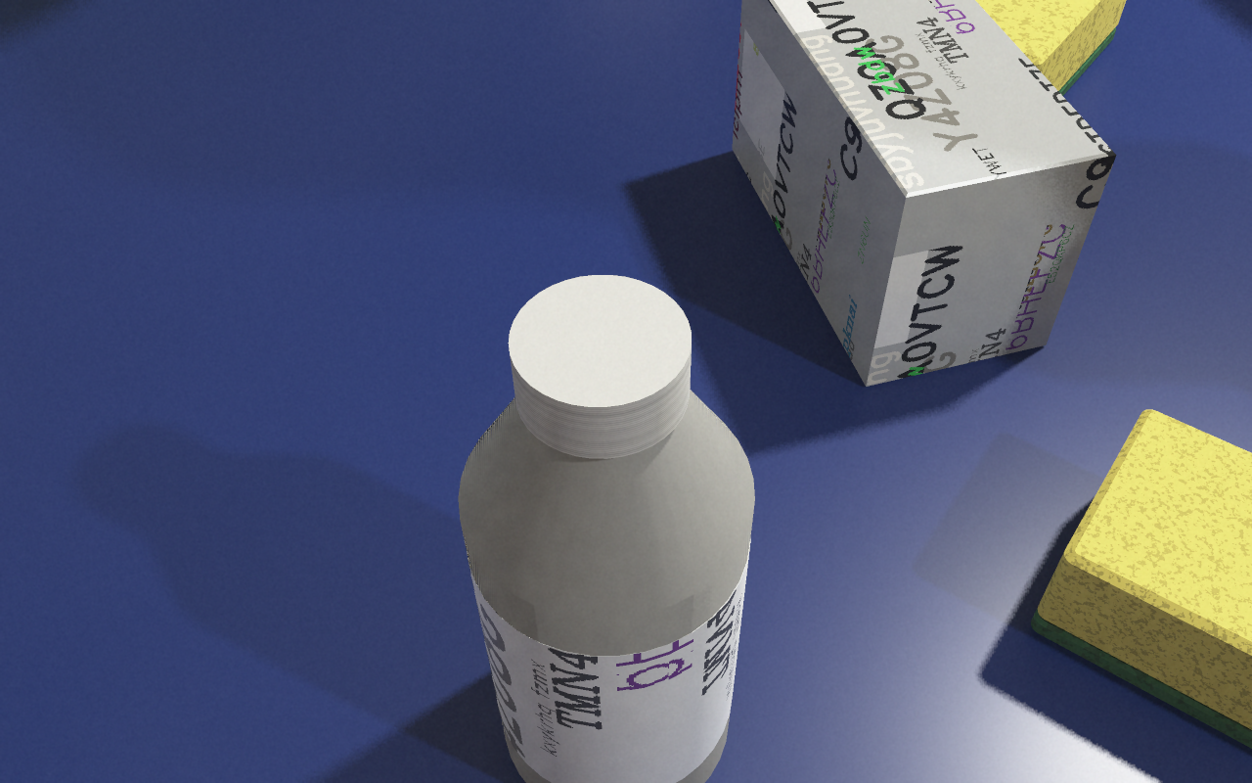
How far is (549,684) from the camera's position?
0.748ft

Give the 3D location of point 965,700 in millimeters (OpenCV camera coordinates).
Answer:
(85, 77, 294)

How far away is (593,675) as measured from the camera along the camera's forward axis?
0.220 meters

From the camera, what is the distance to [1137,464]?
0.977ft

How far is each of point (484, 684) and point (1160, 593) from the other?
165 millimetres

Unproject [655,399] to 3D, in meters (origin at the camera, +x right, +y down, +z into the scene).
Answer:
(0.005, 0.001, 0.185)

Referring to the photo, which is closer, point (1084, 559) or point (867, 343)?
point (1084, 559)

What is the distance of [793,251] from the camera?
40.0 cm

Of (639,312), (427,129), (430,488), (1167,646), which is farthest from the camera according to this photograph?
(427,129)

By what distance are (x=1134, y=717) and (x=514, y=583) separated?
17.4 cm

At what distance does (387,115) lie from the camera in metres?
0.460

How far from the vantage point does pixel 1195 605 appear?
0.888 feet

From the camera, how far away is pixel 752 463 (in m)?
0.345

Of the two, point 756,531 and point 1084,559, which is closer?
point 1084,559

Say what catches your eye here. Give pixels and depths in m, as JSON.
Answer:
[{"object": "bottle", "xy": [608, 542], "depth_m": 0.200}]

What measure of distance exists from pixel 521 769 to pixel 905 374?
0.170 m

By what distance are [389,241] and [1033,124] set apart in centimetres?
21.5

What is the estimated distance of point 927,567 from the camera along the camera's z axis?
1.051 ft
